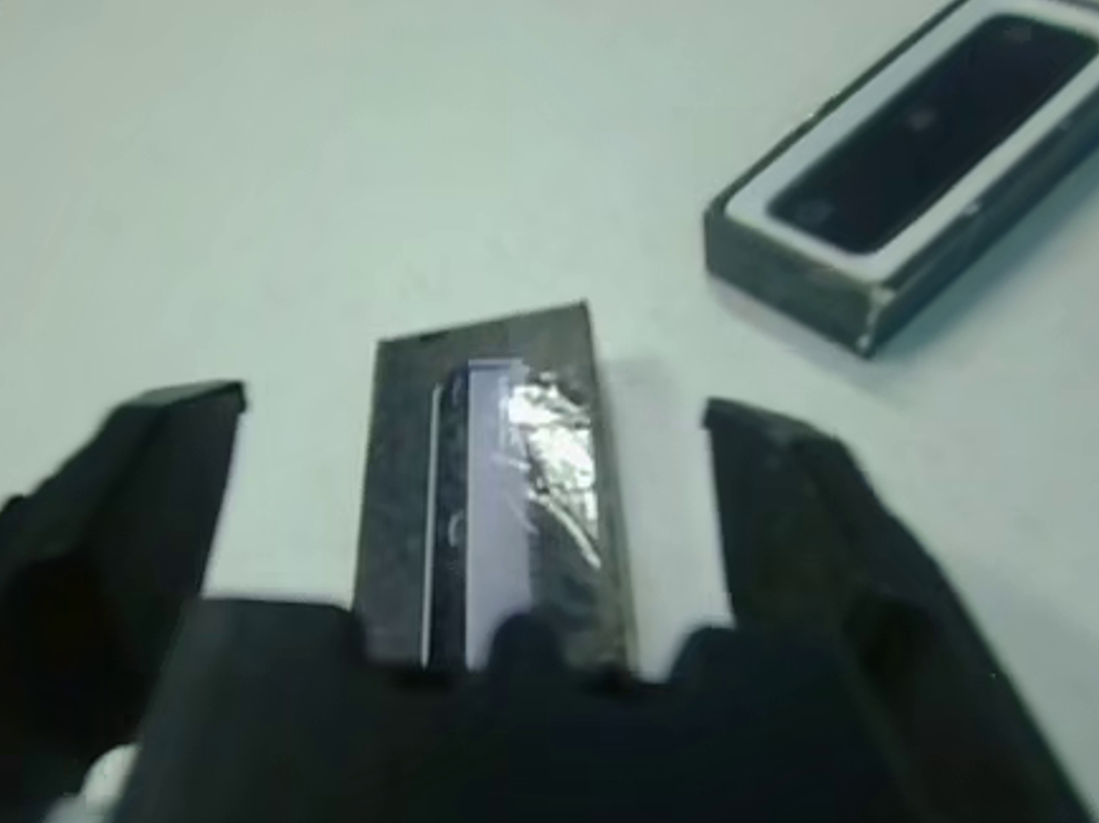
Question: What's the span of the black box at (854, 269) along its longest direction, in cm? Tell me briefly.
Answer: It's 10.6 cm long.

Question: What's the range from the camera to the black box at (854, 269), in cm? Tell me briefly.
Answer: Roughly 16.0 cm from the viewpoint.

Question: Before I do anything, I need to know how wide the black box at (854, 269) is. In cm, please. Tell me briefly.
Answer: I'd estimate 5.1 cm.

